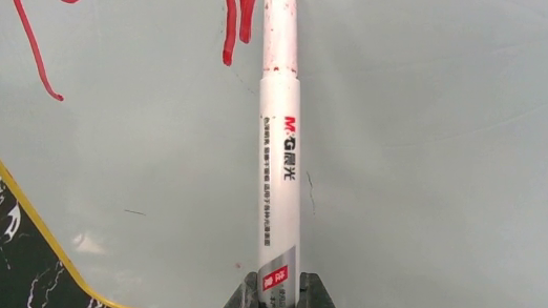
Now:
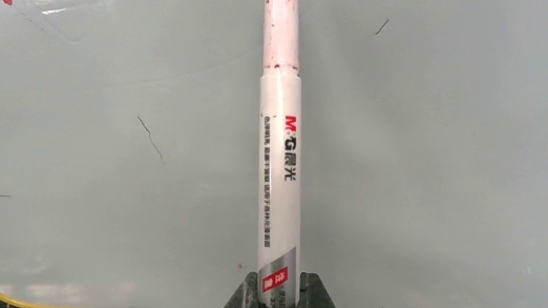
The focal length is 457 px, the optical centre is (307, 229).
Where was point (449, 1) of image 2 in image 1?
out of view
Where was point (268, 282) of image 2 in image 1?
moved
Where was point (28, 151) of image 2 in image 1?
[184, 185]
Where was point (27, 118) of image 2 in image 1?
[198, 158]
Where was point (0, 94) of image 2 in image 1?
[182, 134]
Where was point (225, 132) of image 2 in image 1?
[392, 198]
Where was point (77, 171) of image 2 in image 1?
[224, 209]
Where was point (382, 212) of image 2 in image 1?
[518, 286]
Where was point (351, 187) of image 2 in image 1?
[496, 261]
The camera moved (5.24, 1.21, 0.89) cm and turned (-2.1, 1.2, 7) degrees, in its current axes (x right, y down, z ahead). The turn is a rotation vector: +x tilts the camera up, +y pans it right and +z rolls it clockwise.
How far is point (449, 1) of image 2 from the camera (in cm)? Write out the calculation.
Same point in image 1: out of view, so can't triangulate
Depth by eye ≈ 10.9 cm
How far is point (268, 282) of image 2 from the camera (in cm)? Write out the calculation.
Same point in image 1: it moved, so can't triangulate
Depth by eye ≈ 10.8 cm
